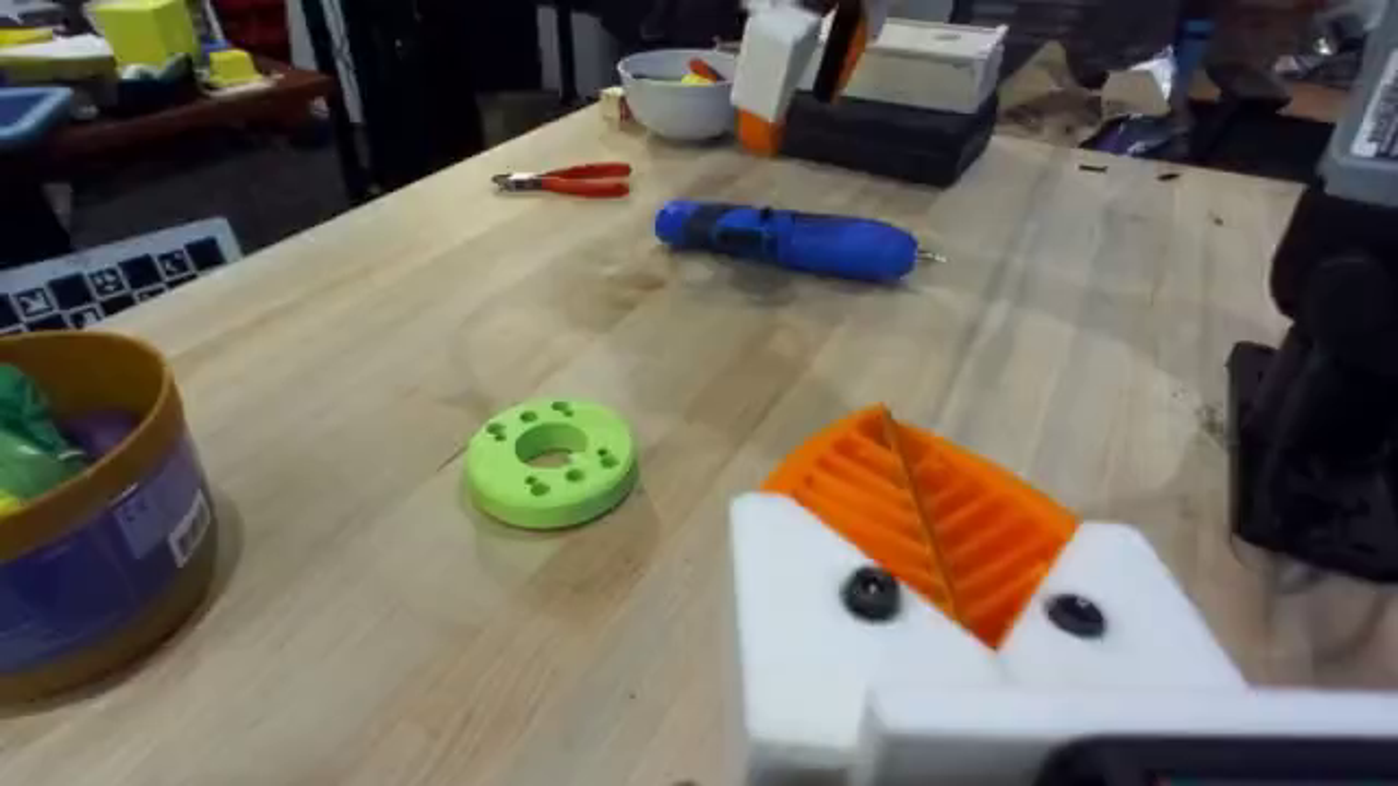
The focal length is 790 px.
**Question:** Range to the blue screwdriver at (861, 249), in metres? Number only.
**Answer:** 0.589

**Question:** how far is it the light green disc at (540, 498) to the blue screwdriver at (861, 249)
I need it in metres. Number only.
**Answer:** 0.324

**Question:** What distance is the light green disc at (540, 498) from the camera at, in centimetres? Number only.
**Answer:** 38.9

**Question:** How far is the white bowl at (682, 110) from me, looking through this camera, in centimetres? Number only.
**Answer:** 82.6

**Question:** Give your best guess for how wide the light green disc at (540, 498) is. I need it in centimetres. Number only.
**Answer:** 8.7

